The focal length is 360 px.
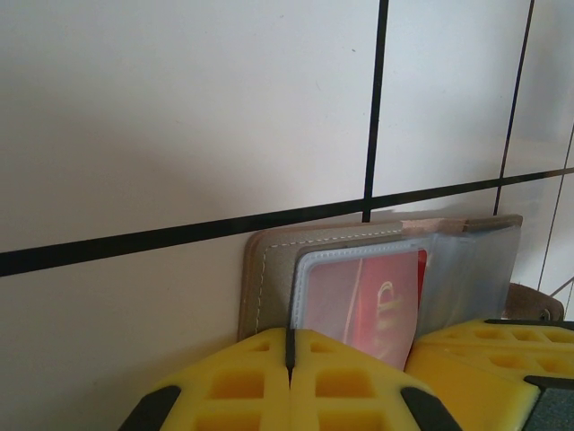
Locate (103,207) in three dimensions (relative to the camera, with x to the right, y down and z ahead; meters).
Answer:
(-0.033, -0.002, 0.063)

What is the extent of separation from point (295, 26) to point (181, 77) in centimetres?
3.1

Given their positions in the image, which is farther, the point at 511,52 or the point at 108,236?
the point at 511,52

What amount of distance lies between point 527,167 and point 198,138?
18.8cm

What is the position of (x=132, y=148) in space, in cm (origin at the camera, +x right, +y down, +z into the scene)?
(-2.8, -1.3, 6.4)

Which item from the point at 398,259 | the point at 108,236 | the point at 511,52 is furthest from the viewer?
the point at 511,52

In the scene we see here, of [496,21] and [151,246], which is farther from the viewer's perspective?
[496,21]

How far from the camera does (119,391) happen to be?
2.86 inches

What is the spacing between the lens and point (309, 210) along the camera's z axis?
95 mm

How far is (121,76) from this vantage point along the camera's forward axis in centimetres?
6.1

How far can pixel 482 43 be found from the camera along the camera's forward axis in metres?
0.13

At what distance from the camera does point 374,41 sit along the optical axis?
0.317 ft

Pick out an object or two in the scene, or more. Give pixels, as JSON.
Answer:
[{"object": "clear pocket", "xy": [314, 270]}]

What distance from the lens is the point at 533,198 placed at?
0.20 metres

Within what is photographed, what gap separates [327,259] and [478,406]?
0.07 metres

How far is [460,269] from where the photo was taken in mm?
151

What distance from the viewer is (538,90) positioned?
0.575 ft

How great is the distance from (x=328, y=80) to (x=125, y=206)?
0.188ft
